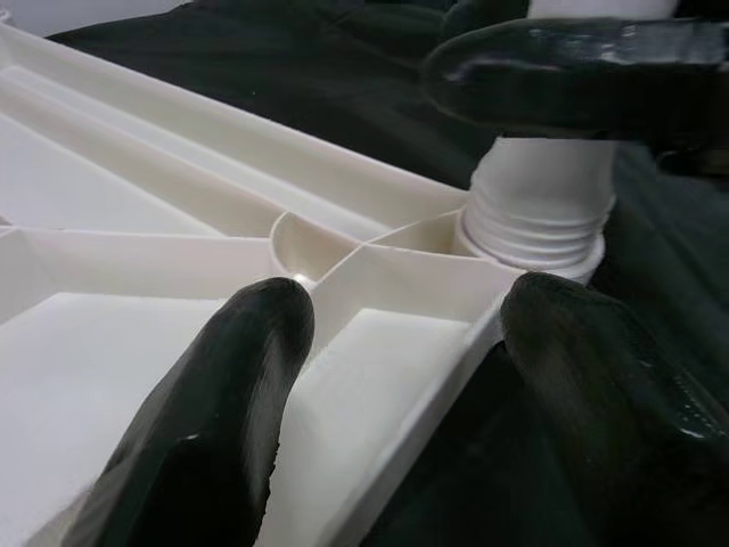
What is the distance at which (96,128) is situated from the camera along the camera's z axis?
0.25 metres

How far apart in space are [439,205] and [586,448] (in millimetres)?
133

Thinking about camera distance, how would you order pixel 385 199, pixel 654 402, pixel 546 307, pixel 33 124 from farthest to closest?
pixel 33 124, pixel 385 199, pixel 546 307, pixel 654 402

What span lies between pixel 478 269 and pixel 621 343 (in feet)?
0.28

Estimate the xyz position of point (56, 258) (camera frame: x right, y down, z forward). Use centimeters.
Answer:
(-11.5, -0.5, 16.7)

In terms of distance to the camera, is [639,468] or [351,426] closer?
[639,468]

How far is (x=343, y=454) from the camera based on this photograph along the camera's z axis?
0.394 feet

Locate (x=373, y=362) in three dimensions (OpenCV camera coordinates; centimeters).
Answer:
(0.1, 2.9, 14.8)

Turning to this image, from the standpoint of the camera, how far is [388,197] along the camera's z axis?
0.20 meters

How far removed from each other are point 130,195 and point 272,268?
0.12 meters

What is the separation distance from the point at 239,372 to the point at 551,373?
1.99 inches

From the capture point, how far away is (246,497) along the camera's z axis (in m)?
0.06

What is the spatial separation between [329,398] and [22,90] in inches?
12.21

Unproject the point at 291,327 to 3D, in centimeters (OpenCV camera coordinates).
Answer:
(-1.4, 1.0, 8.3)

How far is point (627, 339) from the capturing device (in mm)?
67

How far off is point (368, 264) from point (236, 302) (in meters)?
0.08

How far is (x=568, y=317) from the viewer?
75 mm

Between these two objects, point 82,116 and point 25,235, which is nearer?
point 25,235

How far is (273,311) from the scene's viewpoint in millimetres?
78

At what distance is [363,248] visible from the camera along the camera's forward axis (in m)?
0.15

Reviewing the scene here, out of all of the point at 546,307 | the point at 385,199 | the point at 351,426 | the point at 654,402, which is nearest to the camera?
the point at 654,402

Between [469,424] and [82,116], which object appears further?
[82,116]

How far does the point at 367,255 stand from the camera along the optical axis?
0.513 feet
